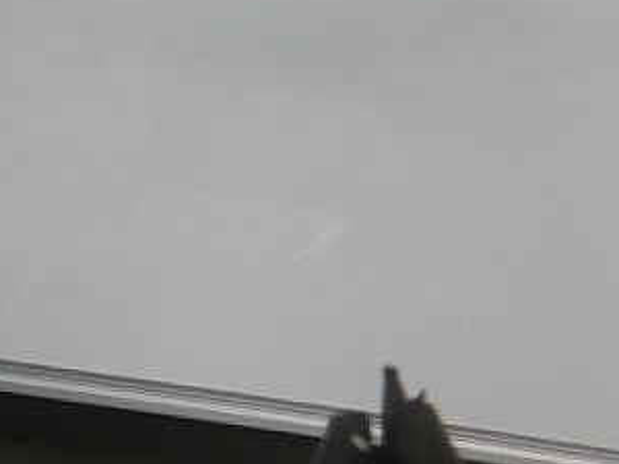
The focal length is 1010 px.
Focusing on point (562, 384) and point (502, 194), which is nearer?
point (502, 194)

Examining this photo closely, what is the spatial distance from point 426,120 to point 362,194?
0.044 metres

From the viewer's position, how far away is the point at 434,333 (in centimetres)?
45.9

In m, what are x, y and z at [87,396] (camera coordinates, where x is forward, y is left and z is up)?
(0.501, 0.107, -0.080)

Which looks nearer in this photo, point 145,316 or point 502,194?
point 502,194

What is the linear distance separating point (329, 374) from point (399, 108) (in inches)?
5.39

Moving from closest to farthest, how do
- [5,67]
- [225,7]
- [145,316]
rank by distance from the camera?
1. [225,7]
2. [5,67]
3. [145,316]

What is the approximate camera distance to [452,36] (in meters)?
0.397

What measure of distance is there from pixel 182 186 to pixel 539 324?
169 millimetres

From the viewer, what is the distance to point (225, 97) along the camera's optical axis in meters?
0.424

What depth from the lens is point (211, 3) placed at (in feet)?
1.334

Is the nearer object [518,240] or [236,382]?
[518,240]

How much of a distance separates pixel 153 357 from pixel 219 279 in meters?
0.056

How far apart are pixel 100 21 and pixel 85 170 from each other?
0.068 metres

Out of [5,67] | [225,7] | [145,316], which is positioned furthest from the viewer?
[145,316]

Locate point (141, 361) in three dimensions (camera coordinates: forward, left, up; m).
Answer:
(0.491, 0.080, -0.062)

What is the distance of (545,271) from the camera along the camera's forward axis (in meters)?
0.436

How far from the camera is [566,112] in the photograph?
1.322ft

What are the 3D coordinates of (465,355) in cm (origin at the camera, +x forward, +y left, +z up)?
(46.2, -7.1, -5.7)

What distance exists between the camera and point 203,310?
0.473 metres

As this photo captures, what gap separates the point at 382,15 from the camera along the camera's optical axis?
0.398m

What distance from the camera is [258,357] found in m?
0.480

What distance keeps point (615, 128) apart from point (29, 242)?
26.3 centimetres
